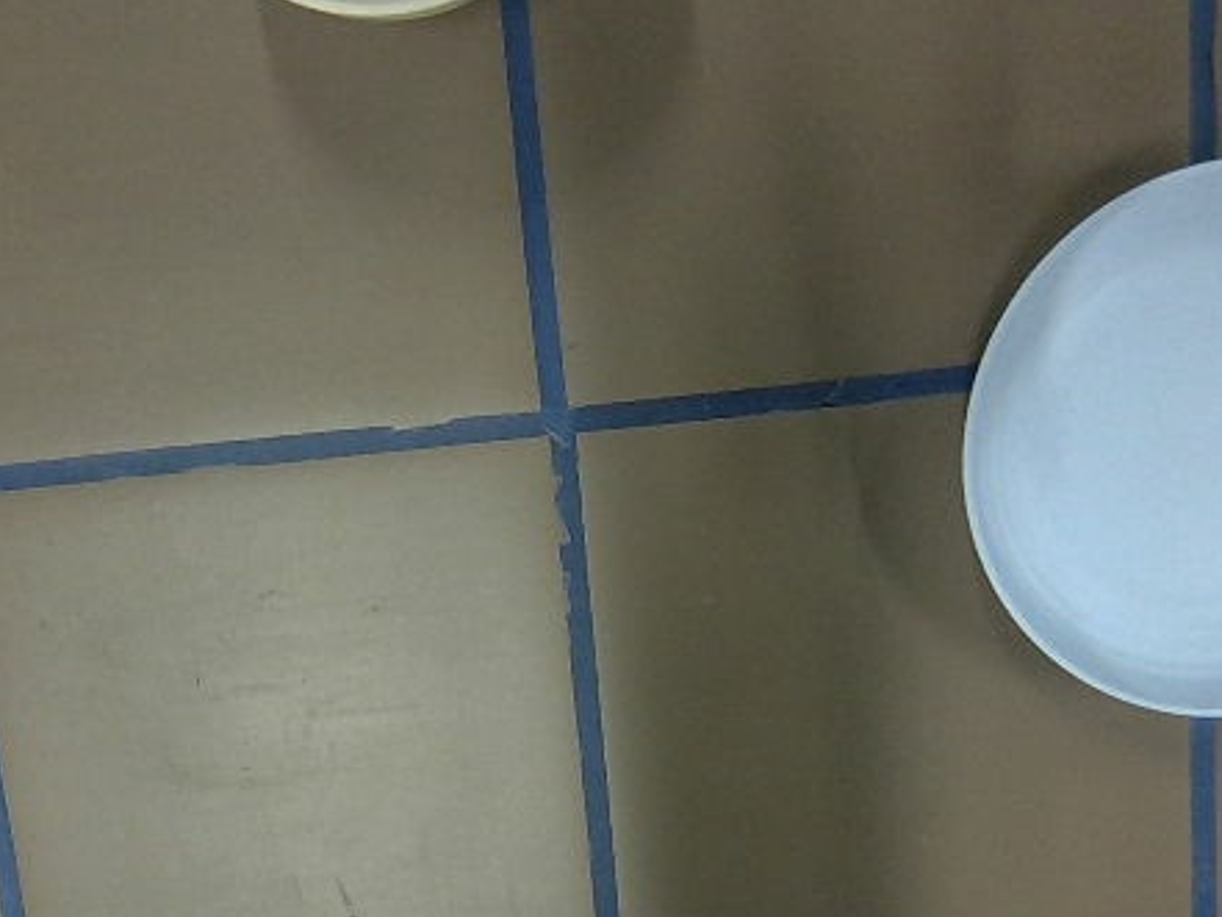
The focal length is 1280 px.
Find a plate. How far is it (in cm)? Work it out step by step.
Location: (1184, 466)
Endpoints: (1187, 170), (1187, 713)
Size in pixels = 713 - 170 = 543 px
True size ~ 19.5 cm
Depth = focal length * true size / size in pixels = 1280 * 19.5 / 543 = 46.0 cm
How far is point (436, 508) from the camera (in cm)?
49.1
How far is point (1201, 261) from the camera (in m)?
0.468
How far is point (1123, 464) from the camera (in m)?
0.483
